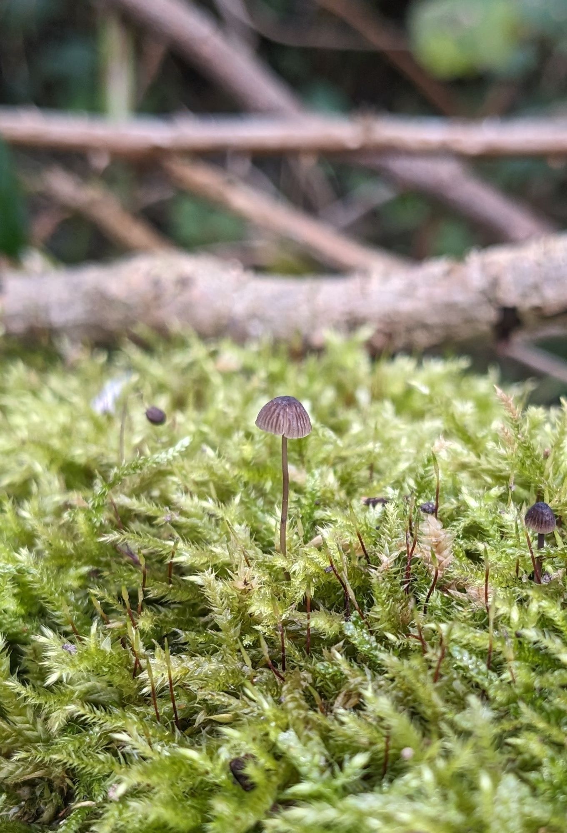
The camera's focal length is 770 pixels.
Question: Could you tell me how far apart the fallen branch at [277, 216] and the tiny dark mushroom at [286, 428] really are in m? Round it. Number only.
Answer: 0.23

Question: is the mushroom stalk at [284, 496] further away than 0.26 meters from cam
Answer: no

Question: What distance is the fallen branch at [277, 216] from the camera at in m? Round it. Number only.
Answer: 0.33

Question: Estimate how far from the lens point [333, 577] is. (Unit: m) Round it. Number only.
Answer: 0.11

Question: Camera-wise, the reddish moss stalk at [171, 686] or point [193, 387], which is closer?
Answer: reddish moss stalk at [171, 686]

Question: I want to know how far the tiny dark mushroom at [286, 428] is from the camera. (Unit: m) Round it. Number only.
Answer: 0.11

